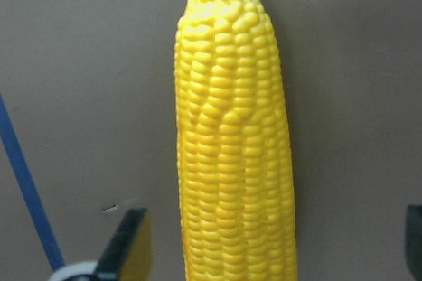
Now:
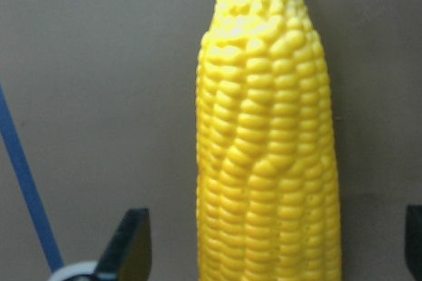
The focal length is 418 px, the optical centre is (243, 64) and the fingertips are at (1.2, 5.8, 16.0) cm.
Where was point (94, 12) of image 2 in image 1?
[81, 7]
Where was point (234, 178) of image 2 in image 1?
[208, 128]
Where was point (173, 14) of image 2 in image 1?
[150, 7]
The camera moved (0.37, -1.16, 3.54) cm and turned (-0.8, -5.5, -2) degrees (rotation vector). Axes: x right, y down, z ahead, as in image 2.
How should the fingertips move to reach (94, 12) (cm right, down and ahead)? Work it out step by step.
Match in image 1: (81, 7)
Lens distortion: small
Without the rotation = (81, 7) rotated by (0.8, 5.5, 2) degrees = (127, -2)
Parallax in x = 127 - 94 = 33 px
Pixels from centre = 127 - 243 = -116 px
Depth = (focal length * move right - pixels from centre * move ahead) / parallax = (418 * 0.37 - (-116) * 3.54) / 33 = (154.66 - (-410.64)) / 33 = 565.3 / 33 = 17.1 cm
Right of the camera = (x - centre x) * depth / focal length = (94 - 243) * 17.1 / 418 = -6.1 cm
Down from the camera = (y - centre y) * depth / focal length = (12 - 64) * 17.1 / 418 = -2.1 cm
From the fingertips = (right, down, depth) - fingertips = (-6.1, -2.1, 17.1) - (1.2, 5.8, 16.0) = (-7.3, -7.9, 1.1) cm
If I closed now, would that point be between the fingertips? no
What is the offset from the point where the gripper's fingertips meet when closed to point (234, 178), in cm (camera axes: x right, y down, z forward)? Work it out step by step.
Match in image 1: (208, 128)
Lens distortion: small
Without the rotation = (208, 128) rotated by (0.8, 5.5, 2) degrees = (246, 121)
Parallax in y = 121 - 178 = -57 px
Pixels from centre = 121 - 64 = 57 px
Depth = (focal length * move down - pixels from centre * move ahead) / parallax = (418 * (-1.16) - 57 * 3.54) / (-57) = (-484.88 - 201.78) / (-57) = -686.66 / (-57) = 12.0 cm
Right of the camera = (x - centre x) * depth / focal length = (234 - 243) * 12.0 / 418 = -0.3 cm
Down from the camera = (y - centre y) * depth / focal length = (178 - 64) * 12.0 / 418 = 3.3 cm
From the fingertips = (right, down, depth) - fingertips = (-0.3, 3.3, 12.0) - (1.2, 5.8, 16.0) = (-1.5, -2.5, -4.0) cm
If I closed now, would that point be between the fingertips? no
